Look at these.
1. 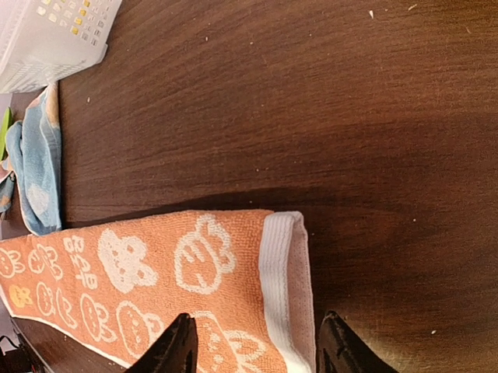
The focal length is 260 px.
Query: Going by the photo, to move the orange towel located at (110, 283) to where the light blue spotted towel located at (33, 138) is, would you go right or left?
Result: left
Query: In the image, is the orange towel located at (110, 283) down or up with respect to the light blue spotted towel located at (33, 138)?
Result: down
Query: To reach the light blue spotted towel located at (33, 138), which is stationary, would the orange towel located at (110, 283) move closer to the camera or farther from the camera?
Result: farther
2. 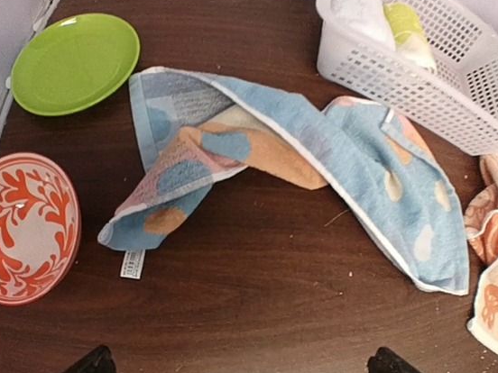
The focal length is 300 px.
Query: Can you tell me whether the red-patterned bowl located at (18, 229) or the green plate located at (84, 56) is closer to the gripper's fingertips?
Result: red-patterned bowl
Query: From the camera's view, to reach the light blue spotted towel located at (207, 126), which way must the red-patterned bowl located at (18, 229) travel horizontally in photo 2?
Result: right
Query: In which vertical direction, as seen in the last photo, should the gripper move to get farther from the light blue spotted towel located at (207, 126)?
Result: down
